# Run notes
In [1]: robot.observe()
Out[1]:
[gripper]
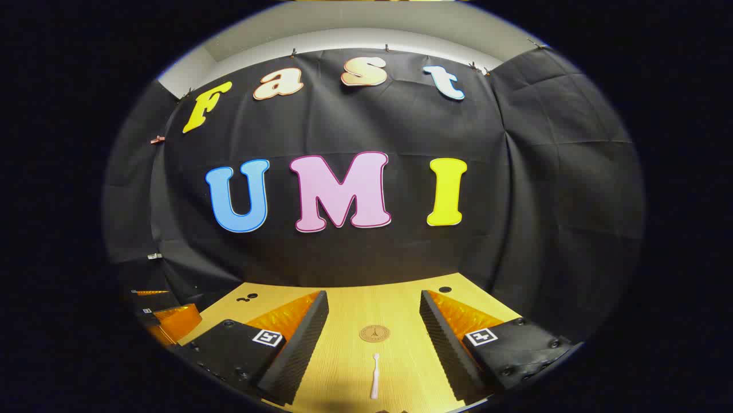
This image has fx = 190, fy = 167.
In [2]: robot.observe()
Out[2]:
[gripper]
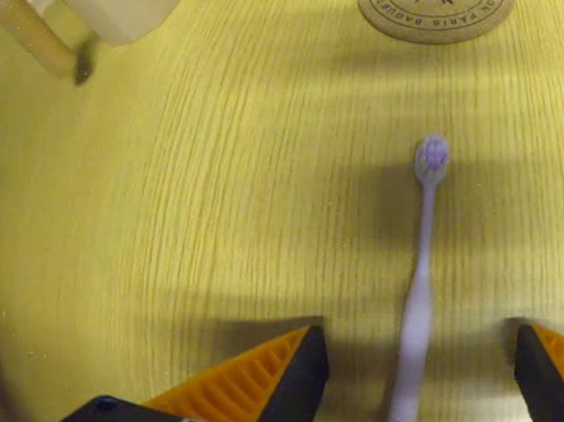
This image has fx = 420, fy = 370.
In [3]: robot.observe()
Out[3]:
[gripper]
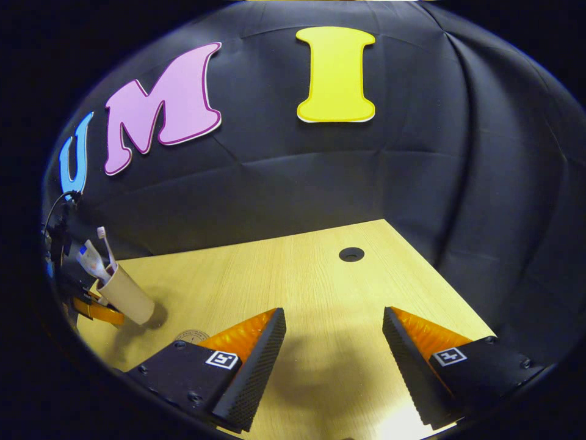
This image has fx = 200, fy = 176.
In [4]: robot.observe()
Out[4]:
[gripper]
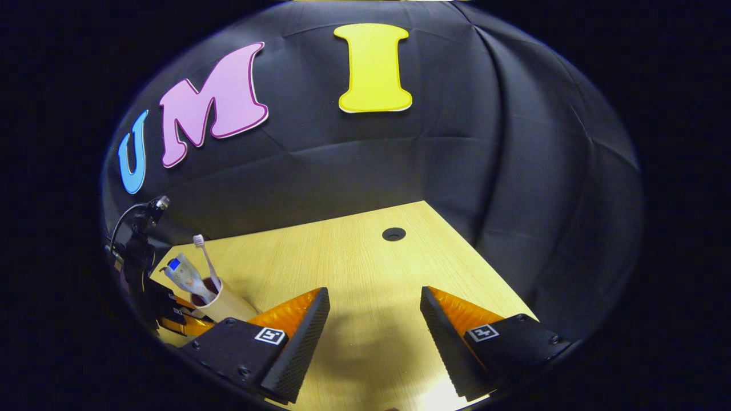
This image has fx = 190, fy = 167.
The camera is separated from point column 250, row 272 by 32.6cm.
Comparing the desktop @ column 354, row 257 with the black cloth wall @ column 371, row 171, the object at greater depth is the black cloth wall.
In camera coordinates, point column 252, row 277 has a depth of 31.4cm.
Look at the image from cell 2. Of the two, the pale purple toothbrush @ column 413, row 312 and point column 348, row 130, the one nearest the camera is the pale purple toothbrush @ column 413, row 312.
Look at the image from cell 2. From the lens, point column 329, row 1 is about 20.9cm away.
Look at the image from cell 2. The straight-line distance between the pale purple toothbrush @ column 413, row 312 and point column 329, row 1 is 19.4cm.
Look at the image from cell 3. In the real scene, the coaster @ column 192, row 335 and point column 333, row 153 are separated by 48.1cm, point to point.
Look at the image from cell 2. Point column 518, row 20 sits 16.5cm from the camera.
